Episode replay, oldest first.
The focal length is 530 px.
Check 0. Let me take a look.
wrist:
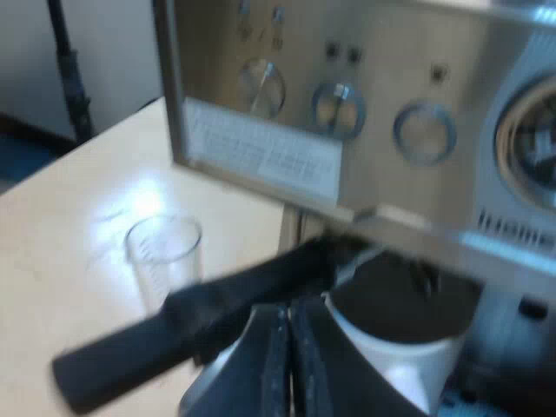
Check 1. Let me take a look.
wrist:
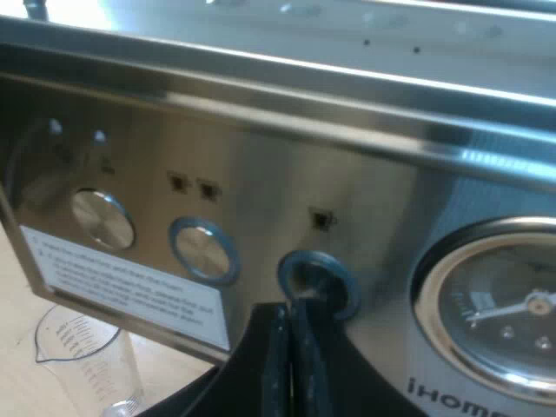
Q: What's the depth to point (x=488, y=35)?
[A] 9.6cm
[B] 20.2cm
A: A
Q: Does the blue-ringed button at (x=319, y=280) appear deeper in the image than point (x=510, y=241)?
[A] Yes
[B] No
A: A
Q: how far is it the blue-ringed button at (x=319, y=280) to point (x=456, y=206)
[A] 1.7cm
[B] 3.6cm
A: B
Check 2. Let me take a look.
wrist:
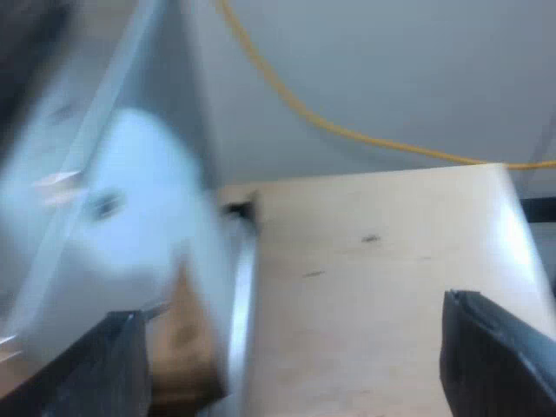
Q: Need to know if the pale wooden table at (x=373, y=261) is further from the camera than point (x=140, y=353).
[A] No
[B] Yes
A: B
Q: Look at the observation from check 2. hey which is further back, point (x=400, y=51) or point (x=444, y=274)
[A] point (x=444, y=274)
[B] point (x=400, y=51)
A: B
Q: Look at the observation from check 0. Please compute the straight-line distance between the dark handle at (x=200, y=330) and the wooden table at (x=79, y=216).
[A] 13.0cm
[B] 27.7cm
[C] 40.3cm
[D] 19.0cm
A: C
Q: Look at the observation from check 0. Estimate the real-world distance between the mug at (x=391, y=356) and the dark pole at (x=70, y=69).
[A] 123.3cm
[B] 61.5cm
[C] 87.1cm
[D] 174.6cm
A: A
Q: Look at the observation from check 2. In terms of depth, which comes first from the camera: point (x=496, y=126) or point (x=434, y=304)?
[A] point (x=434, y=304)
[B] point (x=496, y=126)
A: A
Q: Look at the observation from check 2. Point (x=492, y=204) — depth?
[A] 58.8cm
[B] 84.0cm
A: A
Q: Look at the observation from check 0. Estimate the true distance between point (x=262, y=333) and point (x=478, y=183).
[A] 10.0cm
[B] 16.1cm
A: A
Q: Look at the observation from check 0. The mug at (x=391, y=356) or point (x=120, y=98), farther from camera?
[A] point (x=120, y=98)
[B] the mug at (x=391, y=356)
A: A
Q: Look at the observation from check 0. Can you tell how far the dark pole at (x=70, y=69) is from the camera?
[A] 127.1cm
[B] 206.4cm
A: A
